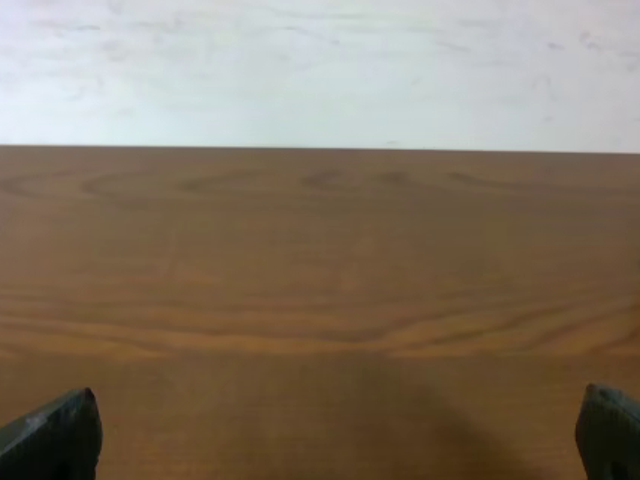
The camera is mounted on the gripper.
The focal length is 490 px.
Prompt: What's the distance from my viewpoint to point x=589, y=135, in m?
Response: about 0.604 meters

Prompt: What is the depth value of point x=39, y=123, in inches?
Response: about 23.4 inches

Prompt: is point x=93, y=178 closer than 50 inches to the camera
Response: yes

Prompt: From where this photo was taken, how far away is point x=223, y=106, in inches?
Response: about 23.2 inches

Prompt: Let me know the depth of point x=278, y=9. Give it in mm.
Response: about 533 millimeters

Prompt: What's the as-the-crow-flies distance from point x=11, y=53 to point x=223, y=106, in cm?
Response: about 23.7 centimeters

